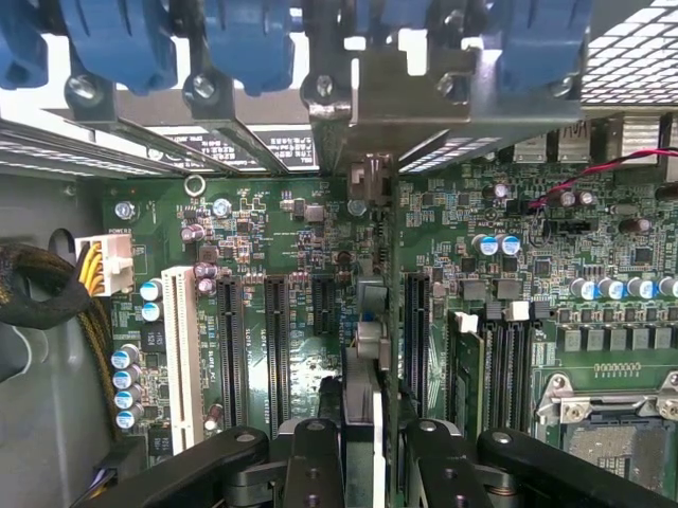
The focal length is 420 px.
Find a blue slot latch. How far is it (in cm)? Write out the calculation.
Pixel: (250, 43)
Edges: (209, 48), (292, 48)
Size in the image = 292 - 209 = 83 px
Physical size ≈ 1.2 cm
Distance from the camera = focal length · physical size / size in the image = 420 · 1.2 / 83 = 6.1 cm
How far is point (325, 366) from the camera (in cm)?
18.9
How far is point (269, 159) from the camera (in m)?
0.132
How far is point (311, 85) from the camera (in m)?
0.071
